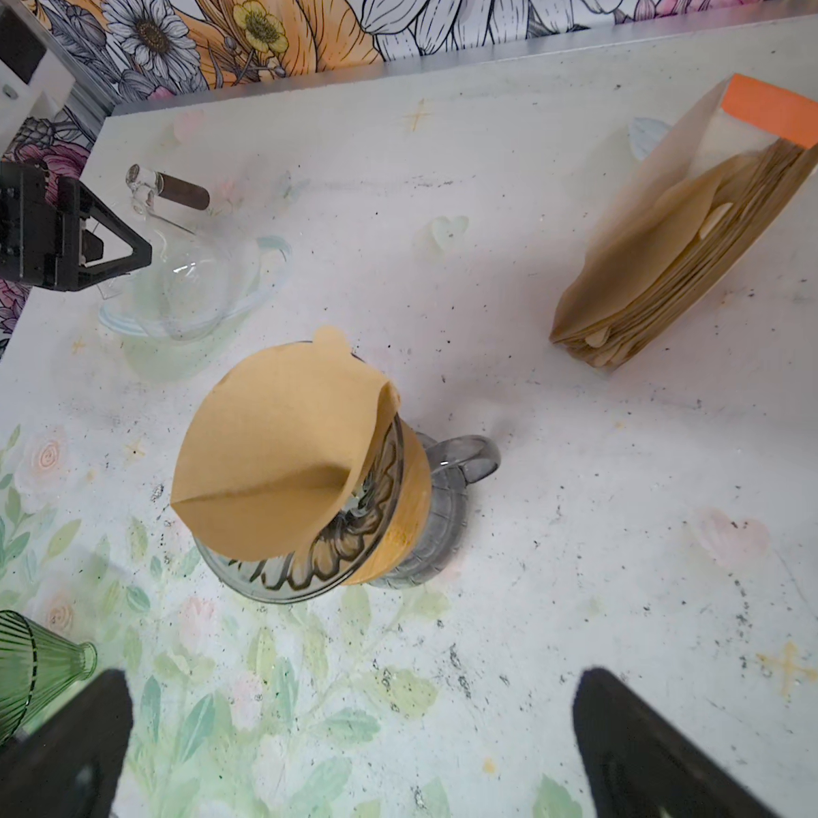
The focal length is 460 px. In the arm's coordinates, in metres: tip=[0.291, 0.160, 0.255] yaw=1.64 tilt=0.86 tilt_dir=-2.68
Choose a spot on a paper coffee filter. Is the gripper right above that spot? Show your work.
Paper coffee filter: pixel (277, 454)
Going straight down, the gripper lands at: (496, 622)
Offset right in the picture ≈ -0.087 m
Offset up in the picture ≈ 0.083 m
Picture right, in the arm's axes = (cos(yaw), sin(yaw)) = (cos(1.64), sin(1.64)) = (-0.069, 0.998)
Picture up, in the arm's axes = (-sin(yaw), cos(yaw)) = (-0.998, -0.069)
Move = offset right × picture right + offset up × picture up = -0.087 × (-0.069, 0.998) + 0.083 × (-0.998, -0.069) = (-0.077, -0.093) m
New position = tip + move = (0.291, 0.160) + (-0.077, -0.093) = (0.214, 0.067) m
Length of the move = √((-0.077)² + (-0.093)²) = 0.121 m
Lined up (within 0.02 m)? 0.121 ≥ 0.02, so no
